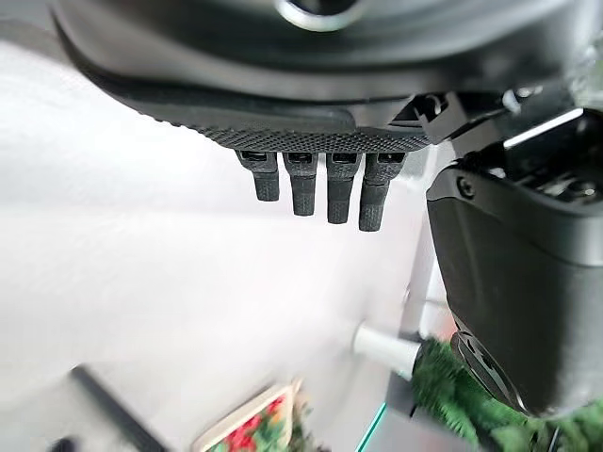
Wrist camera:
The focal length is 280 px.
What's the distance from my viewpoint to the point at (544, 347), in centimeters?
Close to 6.4 cm.

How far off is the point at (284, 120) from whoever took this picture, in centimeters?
Looks like 6.0 cm.

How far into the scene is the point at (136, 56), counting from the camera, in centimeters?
The camera is 4.9 cm from the point at (136, 56).

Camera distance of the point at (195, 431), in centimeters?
I'd say 96.1 cm.

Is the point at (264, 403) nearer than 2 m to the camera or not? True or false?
true

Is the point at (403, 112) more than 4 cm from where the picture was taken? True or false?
true

